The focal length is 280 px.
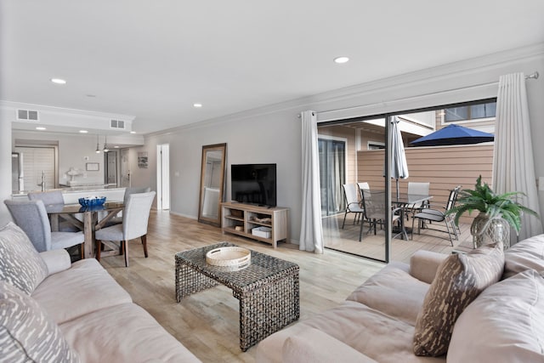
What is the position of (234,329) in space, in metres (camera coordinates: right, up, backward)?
(-0.31, -1.20, -2.26)

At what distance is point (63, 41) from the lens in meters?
2.43

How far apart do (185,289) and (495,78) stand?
12.3 ft

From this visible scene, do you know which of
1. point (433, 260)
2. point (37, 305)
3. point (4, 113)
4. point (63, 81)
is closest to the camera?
point (37, 305)

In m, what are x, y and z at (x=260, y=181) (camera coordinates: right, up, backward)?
(-0.20, 0.00, -4.96)

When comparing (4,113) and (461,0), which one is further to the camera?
(4,113)

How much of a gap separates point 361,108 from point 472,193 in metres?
1.78

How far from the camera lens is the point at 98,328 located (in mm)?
1481

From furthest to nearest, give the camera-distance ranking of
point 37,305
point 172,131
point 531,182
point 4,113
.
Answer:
point 172,131 > point 4,113 > point 531,182 > point 37,305

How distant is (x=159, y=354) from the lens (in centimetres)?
125

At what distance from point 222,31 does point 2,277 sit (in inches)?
87.9

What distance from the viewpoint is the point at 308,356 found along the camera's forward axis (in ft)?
3.42

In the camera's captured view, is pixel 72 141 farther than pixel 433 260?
Yes

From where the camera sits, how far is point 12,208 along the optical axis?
9.89ft

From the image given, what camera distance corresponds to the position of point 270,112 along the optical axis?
499cm

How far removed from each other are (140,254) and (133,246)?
59cm

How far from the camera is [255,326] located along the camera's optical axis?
212 cm

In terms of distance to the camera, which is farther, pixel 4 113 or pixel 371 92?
pixel 4 113

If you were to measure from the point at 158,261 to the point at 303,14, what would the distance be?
3.46 metres

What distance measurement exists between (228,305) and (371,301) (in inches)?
56.1

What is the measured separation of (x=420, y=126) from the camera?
5609 millimetres

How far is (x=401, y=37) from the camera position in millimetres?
2438

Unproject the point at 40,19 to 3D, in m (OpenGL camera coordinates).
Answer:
(-1.72, 1.21, -2.07)
